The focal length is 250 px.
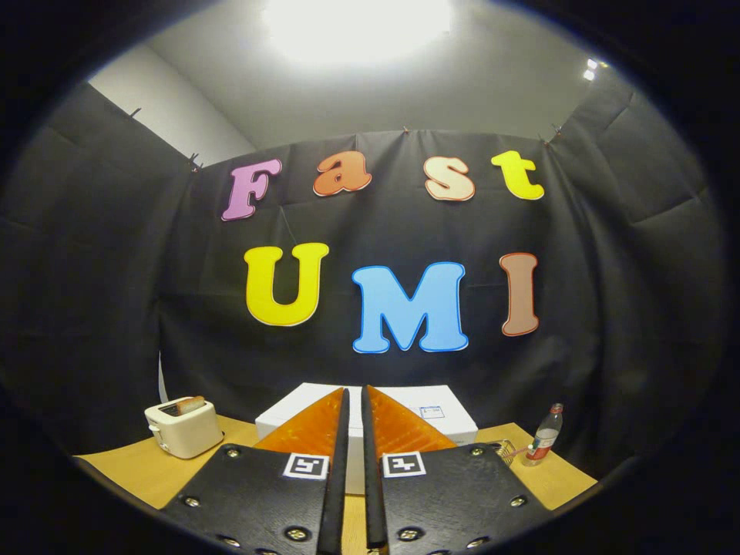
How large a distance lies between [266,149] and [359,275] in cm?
83.8

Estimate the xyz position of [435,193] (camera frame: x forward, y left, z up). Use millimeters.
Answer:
(788, -223, 326)

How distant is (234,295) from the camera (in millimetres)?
770

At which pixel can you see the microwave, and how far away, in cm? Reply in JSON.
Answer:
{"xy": [451, 420], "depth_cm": 37.0}

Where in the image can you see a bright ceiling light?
[358,27]

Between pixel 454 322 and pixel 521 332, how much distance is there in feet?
0.750

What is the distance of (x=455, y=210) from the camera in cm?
76.0

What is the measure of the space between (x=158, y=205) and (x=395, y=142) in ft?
3.399

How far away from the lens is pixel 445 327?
66.9 cm

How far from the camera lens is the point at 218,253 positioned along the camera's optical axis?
2.685ft

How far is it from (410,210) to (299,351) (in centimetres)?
61.1

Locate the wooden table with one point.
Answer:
[127,470]

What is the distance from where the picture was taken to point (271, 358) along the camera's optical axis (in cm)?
71.8

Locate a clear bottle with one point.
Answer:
(543, 435)

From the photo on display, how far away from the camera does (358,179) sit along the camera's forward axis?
84.3 cm

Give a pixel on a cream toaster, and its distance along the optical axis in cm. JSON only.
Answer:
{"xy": [185, 428], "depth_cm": 37.5}

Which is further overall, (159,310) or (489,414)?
(159,310)

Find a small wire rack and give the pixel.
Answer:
[507, 449]

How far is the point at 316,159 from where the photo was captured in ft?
2.969

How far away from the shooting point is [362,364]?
67.9cm

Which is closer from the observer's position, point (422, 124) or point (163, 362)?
point (163, 362)

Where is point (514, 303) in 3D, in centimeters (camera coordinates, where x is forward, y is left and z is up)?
(66.8, -43.6, -8.4)
